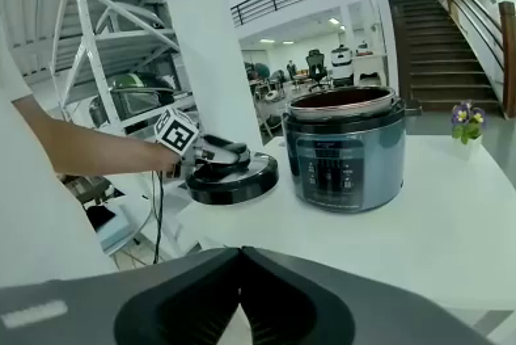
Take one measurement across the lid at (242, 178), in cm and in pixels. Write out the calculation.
Actual size ≈ 20.7 cm
Endpoints: (189, 191), (277, 171)
Size in the image = √((277 - 189)² + (191 - 171)²) = 90 px
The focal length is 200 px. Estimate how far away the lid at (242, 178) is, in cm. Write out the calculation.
Distance from the camera = focal length × actual size / size in the image = 200 × 20.7 / 90 = 46.0 cm
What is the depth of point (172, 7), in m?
0.88
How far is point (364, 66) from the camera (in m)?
2.20
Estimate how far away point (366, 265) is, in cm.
25.6
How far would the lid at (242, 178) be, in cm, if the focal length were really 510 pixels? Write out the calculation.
Distance from the camera = focal length × actual size / size in the image = 510 × 20.7 / 90 = 117.3 cm
